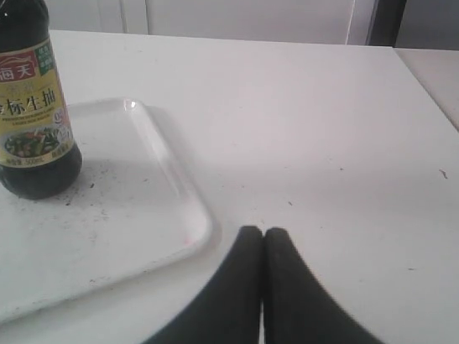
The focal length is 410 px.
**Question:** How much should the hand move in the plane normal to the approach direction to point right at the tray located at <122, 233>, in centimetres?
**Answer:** left by 11 centimetres / down by 11 centimetres

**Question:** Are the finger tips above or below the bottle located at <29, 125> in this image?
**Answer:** below

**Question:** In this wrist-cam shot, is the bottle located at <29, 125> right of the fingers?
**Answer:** no

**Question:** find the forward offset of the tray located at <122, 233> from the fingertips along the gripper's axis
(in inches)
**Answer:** ~8 inches

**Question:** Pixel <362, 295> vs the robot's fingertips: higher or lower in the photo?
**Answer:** lower

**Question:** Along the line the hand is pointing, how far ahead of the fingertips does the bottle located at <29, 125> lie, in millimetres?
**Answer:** ~211 millimetres

